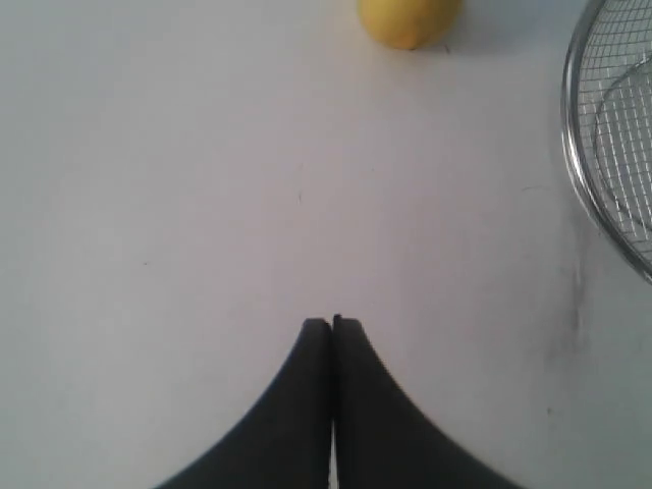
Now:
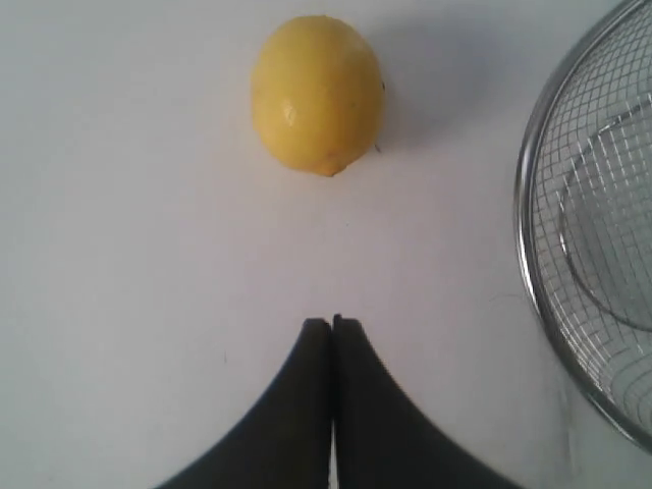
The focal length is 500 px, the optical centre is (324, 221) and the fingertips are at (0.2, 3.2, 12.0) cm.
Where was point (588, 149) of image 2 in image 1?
[624, 76]
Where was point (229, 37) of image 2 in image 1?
out of view
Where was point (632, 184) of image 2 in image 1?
out of view
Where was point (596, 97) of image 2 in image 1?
[636, 28]
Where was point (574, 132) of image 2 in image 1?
[614, 56]
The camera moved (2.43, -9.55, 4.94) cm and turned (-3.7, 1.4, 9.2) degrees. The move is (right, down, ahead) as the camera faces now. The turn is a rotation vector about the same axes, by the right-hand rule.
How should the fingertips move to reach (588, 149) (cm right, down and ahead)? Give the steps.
Same point in image 1: (624, 76)
Lens distortion: small
With the camera's turn undone = (624, 76) rotated by (3.7, -1.4, -9.2) degrees = (585, -3)
Disparity in y = -3 - 149 = -152 px
Pixels from centre = -3 - 221 = -224 px
Depth = (focal length * move down - pixels from centre * move ahead) / disparity = (500 * (-9.55) - (-224) * 4.94) / (-152) = (-4775 - (-1106.56)) / (-152) = -3668.44 / (-152) = 24.1 cm
Right of the camera = (x - centre x) * depth / focal length = (588 - 324) * 24.1 / 500 = 12.7 cm
Down from the camera = (y - centre y) * depth / focal length = (149 - 221) * 24.1 / 500 = -3.5 cm
From the fingertips = (right, down, depth) - fingertips = (12.7, -3.5, 24.1) - (0.2, 3.2, 12.0) = (12.5, -6.7, 12.1) cm
Between the fingers? no
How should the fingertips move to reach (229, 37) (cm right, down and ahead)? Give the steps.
Same point in image 1: out of view, so can't triangulate
Depth: about 25.0 cm
Right of the camera = (x - centre x) * depth / focal length = (229 - 324) * 25.0 / 500 = -4.8 cm
Down from the camera = (y - centre y) * depth / focal length = (37 - 221) * 25.0 / 500 = -9.2 cm
From the fingertips = (right, down, depth) - fingertips = (-4.8, -9.2, 25.0) - (0.2, 3.2, 12.0) = (-5.0, -12.4, 13.0) cm
Between the fingers? no
